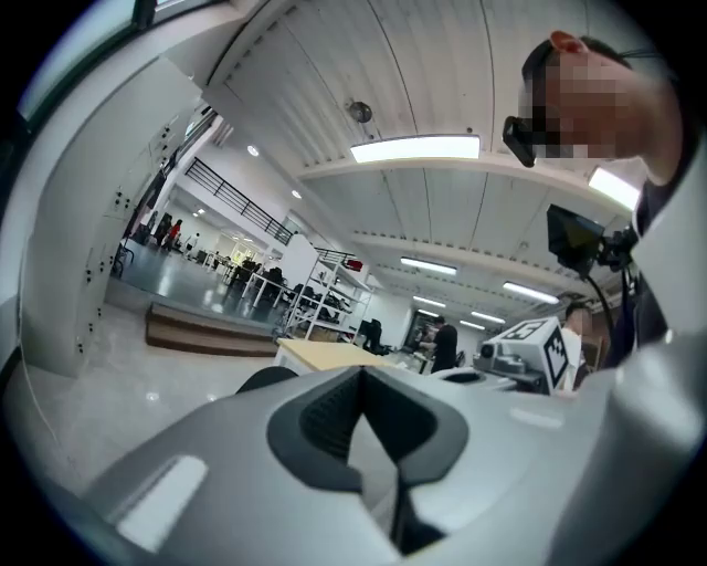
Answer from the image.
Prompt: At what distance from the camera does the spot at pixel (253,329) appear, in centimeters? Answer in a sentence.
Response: In camera coordinates, the spot at pixel (253,329) has a depth of 227.2 cm.

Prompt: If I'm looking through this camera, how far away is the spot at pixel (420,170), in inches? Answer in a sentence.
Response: The spot at pixel (420,170) has a depth from the camera of 66.4 in.

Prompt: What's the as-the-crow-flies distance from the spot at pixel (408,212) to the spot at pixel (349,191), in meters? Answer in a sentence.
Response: The spot at pixel (408,212) and the spot at pixel (349,191) sit about 1.020 m from each other.

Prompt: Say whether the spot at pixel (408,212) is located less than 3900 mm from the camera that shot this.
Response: yep

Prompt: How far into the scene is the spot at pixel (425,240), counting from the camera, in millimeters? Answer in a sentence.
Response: In camera coordinates, the spot at pixel (425,240) has a depth of 3098 mm.

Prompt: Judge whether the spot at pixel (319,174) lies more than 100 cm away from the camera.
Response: yep

